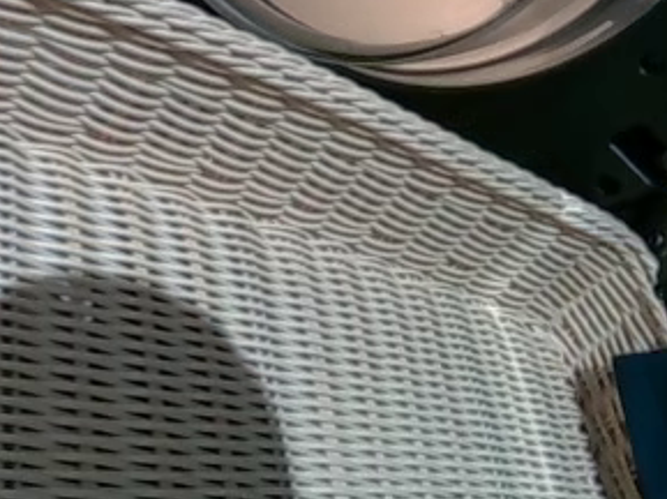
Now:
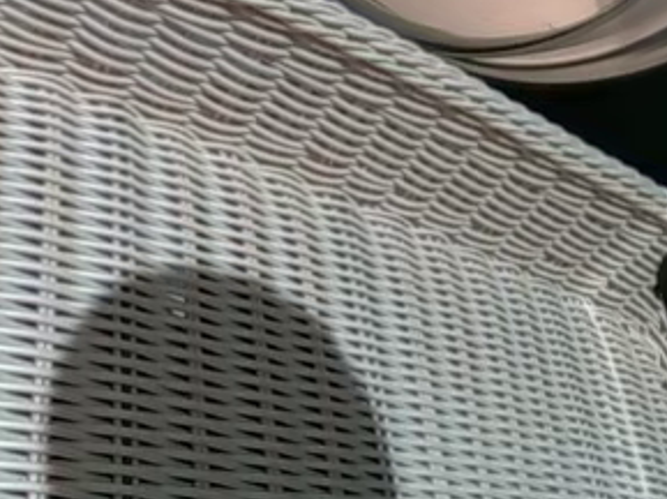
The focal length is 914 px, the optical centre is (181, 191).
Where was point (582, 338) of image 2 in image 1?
[486, 340]
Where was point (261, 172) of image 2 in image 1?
[153, 191]
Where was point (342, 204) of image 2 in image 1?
[238, 220]
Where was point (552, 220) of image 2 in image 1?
[451, 226]
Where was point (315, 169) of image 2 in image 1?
[208, 186]
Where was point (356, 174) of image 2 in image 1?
[251, 189]
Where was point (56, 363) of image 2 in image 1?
out of view
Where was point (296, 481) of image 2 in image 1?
out of view
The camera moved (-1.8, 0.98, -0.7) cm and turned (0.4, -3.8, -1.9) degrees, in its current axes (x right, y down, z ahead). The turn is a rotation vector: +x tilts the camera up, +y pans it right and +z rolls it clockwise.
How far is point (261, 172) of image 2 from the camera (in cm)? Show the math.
Match in image 1: (153, 191)
Lens distortion: small
Without the rotation = (153, 191) rotated by (-0.4, 3.8, 1.9) degrees = (214, 197)
Shift in x = 214 − 261 = -47 px
Pixels from centre = 214 − 181 = 33 px
Depth = (focal length × move right − pixels from centre × move ahead) ÷ shift = (914 × (-1.8) − 33 × (-0.7)) ÷ (-47) = (-1645.2 − (-23.1)) ÷ (-47) = -1622.1 ÷ (-47) = 34.5 cm
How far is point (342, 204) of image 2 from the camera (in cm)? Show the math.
Match in image 1: (238, 220)
Lens distortion: small
Without the rotation = (238, 220) rotated by (-0.4, 3.8, 1.9) degrees = (298, 229)
Shift in x = 298 − 342 = -44 px
Pixels from centre = 298 − 181 = 117 px
Depth = (focal length × move right − pixels from centre × move ahead) ÷ shift = (914 × (-1.8) − 117 × (-0.7)) ÷ (-44) = (-1645.2 − (-81.9)) ÷ (-44) = -1563.3 ÷ (-44) = 35.5 cm
